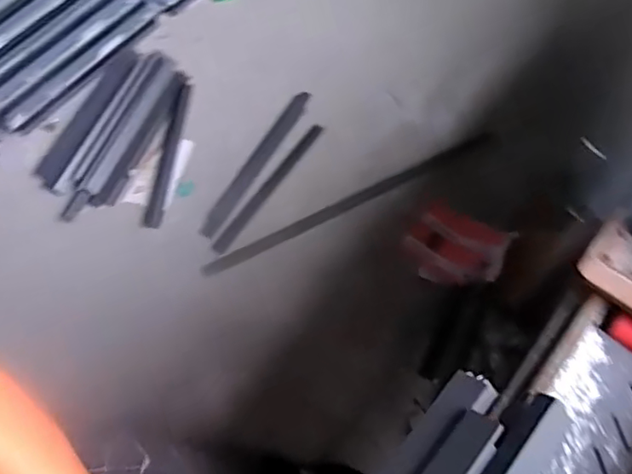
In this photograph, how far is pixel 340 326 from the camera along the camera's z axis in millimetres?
1402

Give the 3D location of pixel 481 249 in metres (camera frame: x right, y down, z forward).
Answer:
(0.395, 0.029, 1.410)

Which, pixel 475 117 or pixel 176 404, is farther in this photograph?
pixel 475 117

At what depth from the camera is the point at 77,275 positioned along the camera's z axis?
4.716 ft

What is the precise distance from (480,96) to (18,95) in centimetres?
116.3

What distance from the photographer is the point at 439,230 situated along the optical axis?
1.457m

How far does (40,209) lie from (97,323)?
341mm

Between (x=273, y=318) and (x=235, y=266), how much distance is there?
6.48 inches

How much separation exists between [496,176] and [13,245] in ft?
3.900

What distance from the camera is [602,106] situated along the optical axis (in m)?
1.387

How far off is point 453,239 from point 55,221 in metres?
0.996

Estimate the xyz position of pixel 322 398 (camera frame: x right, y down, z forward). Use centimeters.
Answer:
(1.4, 35.8, 131.2)

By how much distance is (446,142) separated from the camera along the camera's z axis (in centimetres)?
151.8

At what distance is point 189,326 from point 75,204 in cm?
43.3

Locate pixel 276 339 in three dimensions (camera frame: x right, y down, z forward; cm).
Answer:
(-9.4, 24.4, 140.6)

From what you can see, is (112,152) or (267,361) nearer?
(267,361)

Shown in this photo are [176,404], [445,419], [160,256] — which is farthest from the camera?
[160,256]

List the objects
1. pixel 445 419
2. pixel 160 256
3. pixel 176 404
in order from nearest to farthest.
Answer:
pixel 445 419
pixel 176 404
pixel 160 256

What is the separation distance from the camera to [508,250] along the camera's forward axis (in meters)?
1.384

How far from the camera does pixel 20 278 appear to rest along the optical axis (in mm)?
1407

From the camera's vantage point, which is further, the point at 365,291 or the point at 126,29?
the point at 126,29

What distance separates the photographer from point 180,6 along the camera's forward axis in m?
1.736

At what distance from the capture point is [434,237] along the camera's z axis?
145.4cm
